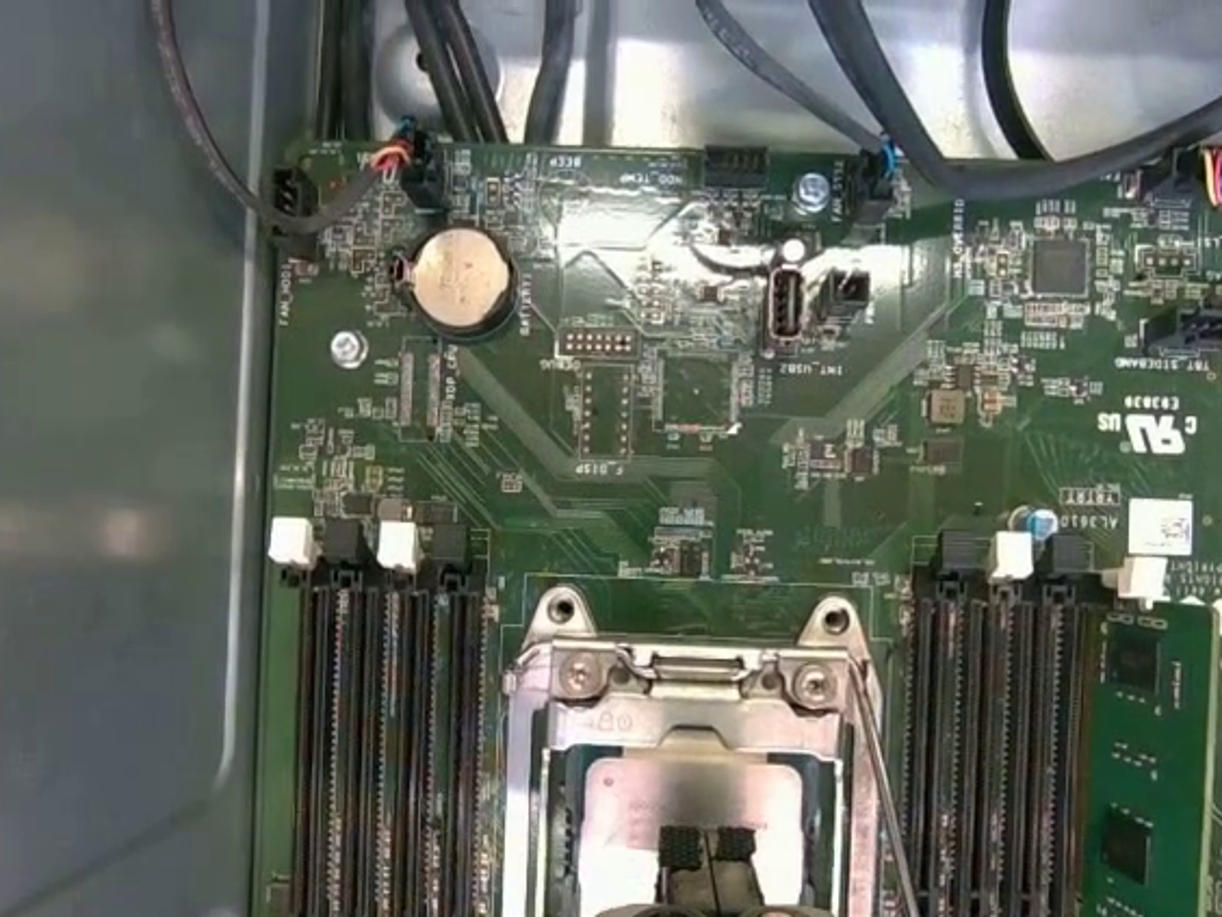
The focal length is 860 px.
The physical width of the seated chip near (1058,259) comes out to 1.2 centimeters.
